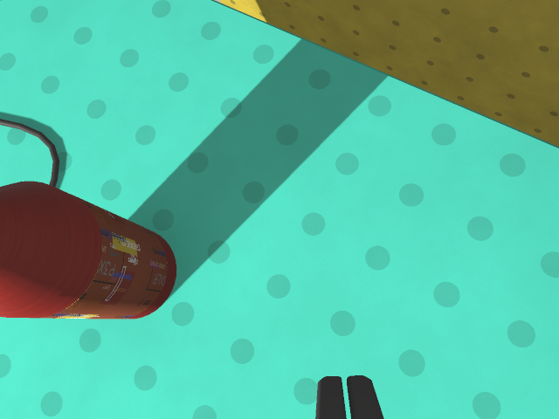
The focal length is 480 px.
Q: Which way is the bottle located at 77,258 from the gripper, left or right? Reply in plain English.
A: Hmm, left.
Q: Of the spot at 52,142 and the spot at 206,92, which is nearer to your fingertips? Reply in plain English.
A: Should be the spot at 206,92.
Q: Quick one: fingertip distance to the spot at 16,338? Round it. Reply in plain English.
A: About 26 cm straight-line.
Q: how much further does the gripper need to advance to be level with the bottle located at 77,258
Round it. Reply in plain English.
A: The bottle located at 77,258: 7 cm.
